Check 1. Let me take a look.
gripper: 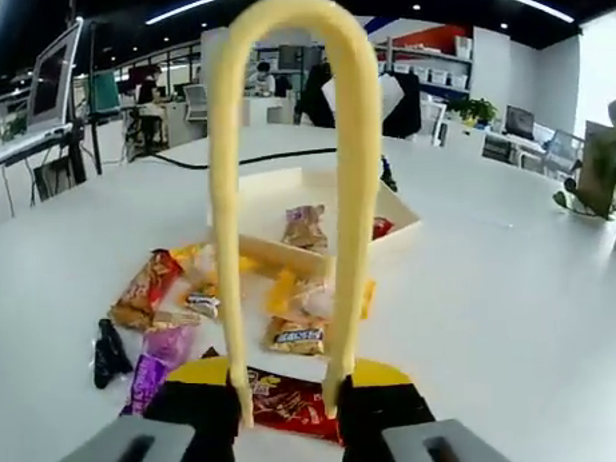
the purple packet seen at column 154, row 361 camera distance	12 cm
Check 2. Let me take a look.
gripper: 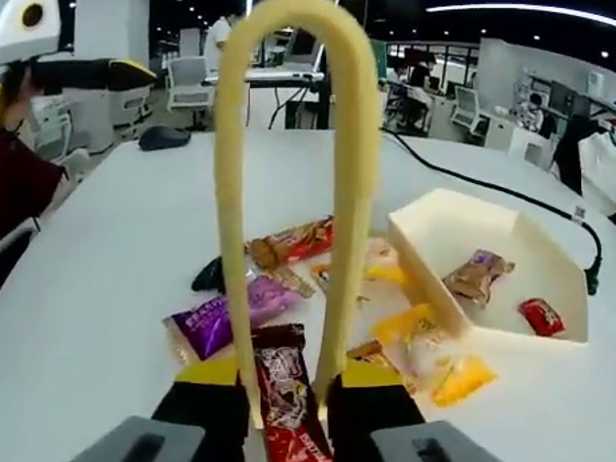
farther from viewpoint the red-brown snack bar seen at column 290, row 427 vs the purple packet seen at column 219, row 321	the purple packet
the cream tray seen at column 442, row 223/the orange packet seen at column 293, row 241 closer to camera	the orange packet
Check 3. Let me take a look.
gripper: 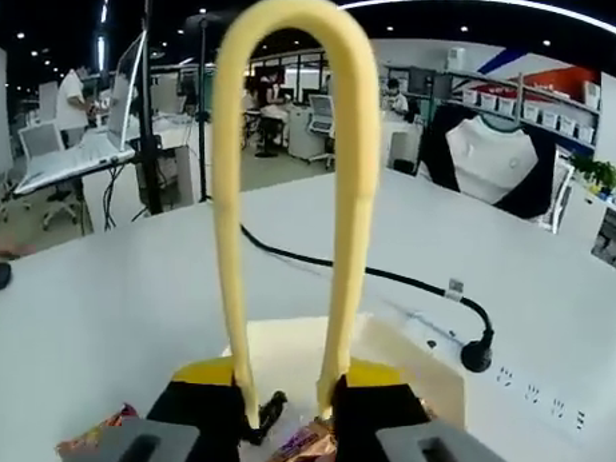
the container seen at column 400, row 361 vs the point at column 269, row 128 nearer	the container seen at column 400, row 361
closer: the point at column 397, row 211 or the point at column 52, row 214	the point at column 397, row 211
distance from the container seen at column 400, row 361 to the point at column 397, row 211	40 cm
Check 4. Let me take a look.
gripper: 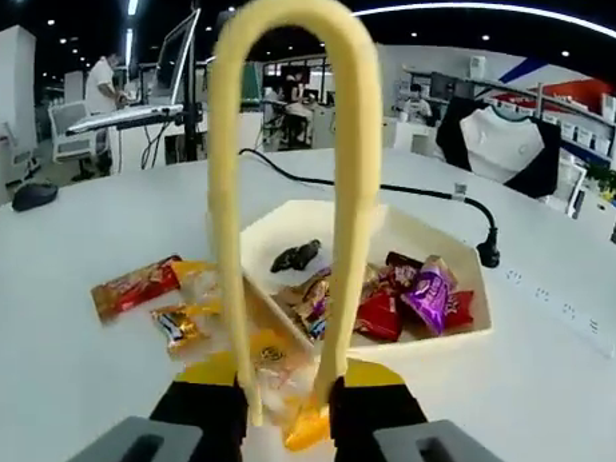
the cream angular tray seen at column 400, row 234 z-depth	29 cm
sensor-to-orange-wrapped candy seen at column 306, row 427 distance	10 cm
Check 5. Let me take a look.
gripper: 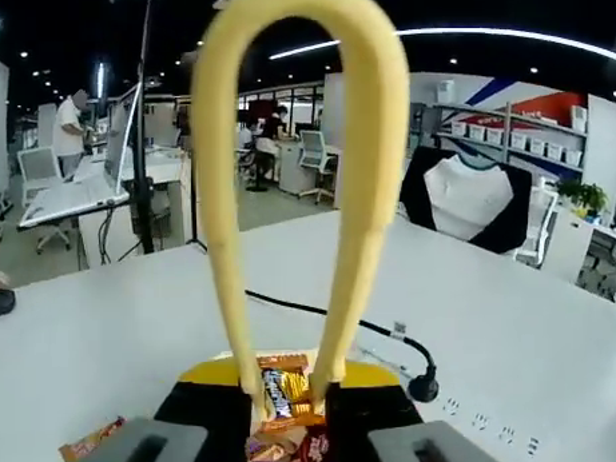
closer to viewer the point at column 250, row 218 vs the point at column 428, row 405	the point at column 428, row 405
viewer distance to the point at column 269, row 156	433 cm
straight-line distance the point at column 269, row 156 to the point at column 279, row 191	60 cm
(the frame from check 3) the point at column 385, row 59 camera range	461 cm
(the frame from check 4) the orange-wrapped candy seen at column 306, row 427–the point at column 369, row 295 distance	11 cm
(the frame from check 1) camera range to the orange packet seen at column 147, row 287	18 cm
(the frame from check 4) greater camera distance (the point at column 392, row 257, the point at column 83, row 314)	the point at column 392, row 257
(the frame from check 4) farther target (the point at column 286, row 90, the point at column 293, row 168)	the point at column 286, row 90
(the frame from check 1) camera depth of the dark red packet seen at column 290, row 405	12 cm
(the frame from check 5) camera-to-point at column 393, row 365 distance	30 cm
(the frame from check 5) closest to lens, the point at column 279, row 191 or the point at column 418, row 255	the point at column 418, row 255
